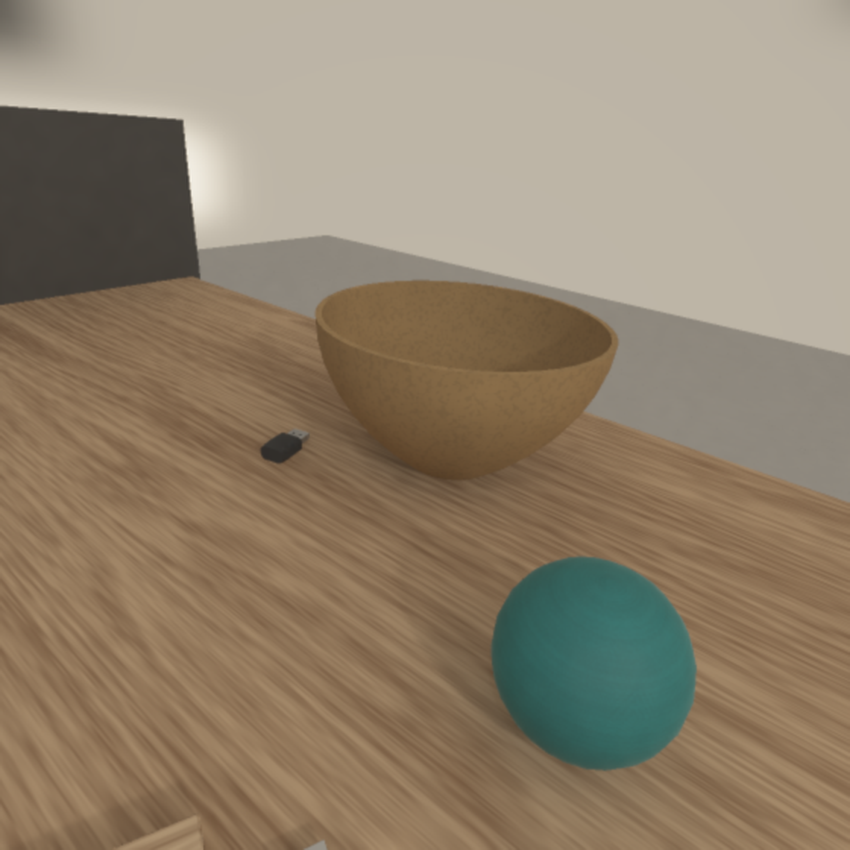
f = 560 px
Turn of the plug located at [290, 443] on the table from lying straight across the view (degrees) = 66 deg
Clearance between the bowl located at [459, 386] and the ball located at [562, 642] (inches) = 3 inches
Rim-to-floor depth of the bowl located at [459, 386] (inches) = 3 inches
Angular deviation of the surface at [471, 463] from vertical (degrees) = 39 deg
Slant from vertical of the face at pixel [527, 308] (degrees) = 7 deg
